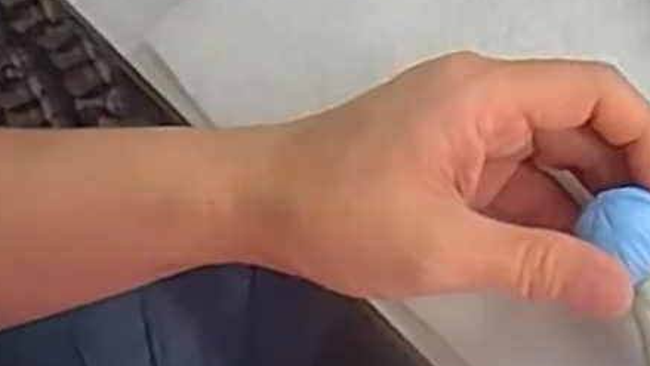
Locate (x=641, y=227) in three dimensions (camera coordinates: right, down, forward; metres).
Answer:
(0.083, 0.012, 0.283)

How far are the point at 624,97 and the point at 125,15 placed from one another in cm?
17.1

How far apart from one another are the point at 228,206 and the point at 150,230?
0.079 ft

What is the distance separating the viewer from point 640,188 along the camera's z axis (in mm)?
290

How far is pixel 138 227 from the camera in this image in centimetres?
31.0

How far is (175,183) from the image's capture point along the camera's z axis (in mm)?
309

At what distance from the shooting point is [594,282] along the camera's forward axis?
11.13 inches

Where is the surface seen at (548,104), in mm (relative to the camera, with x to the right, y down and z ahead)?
(58, -20, 285)

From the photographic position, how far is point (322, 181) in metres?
0.289

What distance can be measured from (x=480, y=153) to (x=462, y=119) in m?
0.011

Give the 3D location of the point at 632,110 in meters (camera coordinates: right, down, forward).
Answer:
(0.081, -0.019, 0.285)

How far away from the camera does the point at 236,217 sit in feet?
0.991

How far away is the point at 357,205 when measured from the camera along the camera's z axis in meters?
0.286

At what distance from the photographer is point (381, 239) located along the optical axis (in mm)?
285

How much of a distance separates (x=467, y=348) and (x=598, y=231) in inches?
2.40

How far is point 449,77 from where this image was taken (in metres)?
0.289
